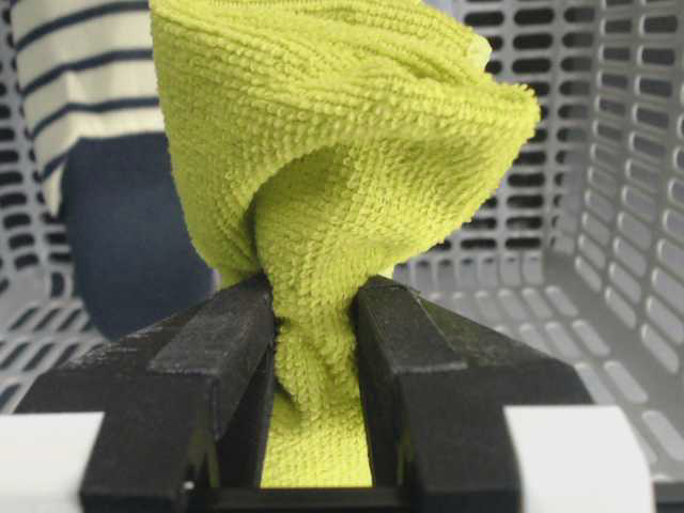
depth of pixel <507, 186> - 43.1 centimeters
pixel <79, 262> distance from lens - 34.3 centimeters
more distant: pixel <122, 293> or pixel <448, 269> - pixel <448, 269>
